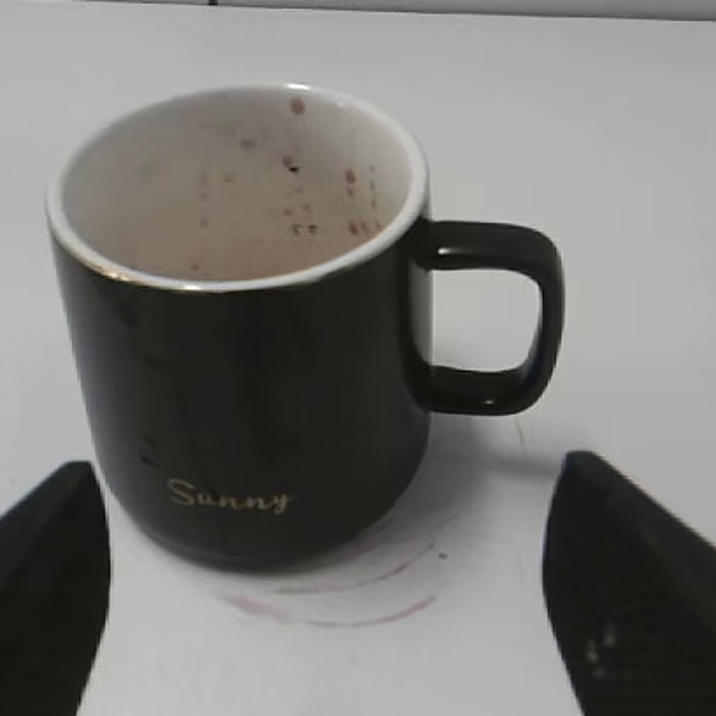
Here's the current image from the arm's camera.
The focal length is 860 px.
In the left-right direction, how far is the mug from the fingers?
Best guess: 1.6 centimetres to the left.

Along the direction of approach, how far does the mug lie ahead of the tips?
About 4.8 centimetres along the axis.

how far is the mug off the gripper line vertically in the hand cam
Moving 0.7 centimetres up aligns it.

